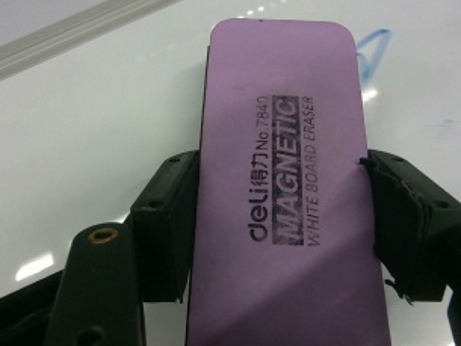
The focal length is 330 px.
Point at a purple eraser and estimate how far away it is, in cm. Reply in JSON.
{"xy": [287, 290], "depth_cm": 7.8}
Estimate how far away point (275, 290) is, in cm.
7.8
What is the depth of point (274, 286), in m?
0.078
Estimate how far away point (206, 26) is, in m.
0.154
